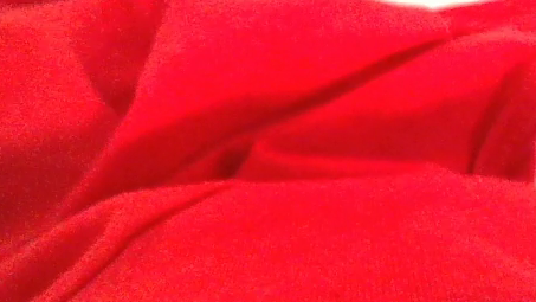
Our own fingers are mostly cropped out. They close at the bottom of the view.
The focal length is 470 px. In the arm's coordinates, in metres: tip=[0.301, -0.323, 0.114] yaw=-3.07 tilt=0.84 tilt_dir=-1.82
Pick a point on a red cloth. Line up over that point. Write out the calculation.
Red cloth: pixel (266, 193)
Spot straight below the gripper: (342, 290)
Error right in the image: about -0.018 m
Error up in the image: about 0.016 m
Image right, in the arm's axes = (cos(yaw), sin(yaw)) = (cos(-3.07), sin(-3.07)) = (-0.997, -0.072)
Image up, in the arm's axes = (-sin(yaw), cos(yaw)) = (0.072, -0.997)
Move = error right * image right + error up * image up = -0.018 * (-0.997, -0.072) + 0.016 * (0.072, -0.997) = (0.019, -0.015) m
Goal = tip + move = (0.301, -0.323) + (0.019, -0.015) = (0.320, -0.338) m
Length of the move = sqrt(0.019^2 + (-0.015)^2) = 0.024 m
Lined up already (within 0.02 m)? 0.024 >= 0.02, so no
